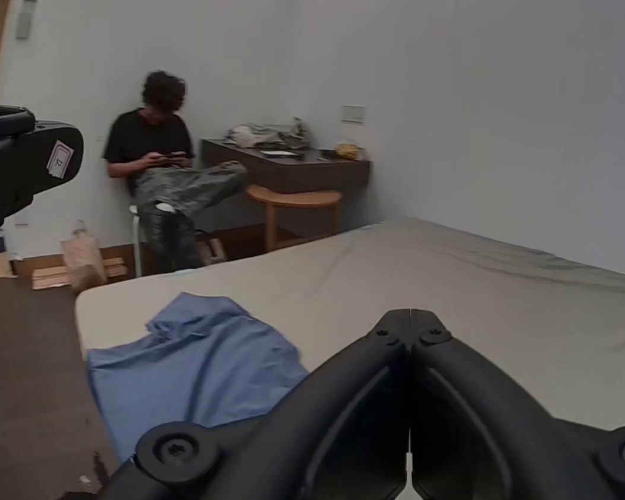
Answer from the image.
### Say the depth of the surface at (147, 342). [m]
About 0.685 m.

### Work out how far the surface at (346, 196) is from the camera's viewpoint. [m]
2.012 m.

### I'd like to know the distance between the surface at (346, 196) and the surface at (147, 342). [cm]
My estimate is 153.7 cm.

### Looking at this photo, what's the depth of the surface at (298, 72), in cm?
212.4 cm, roughly.

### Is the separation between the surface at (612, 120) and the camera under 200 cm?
yes

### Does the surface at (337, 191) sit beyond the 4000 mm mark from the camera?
no

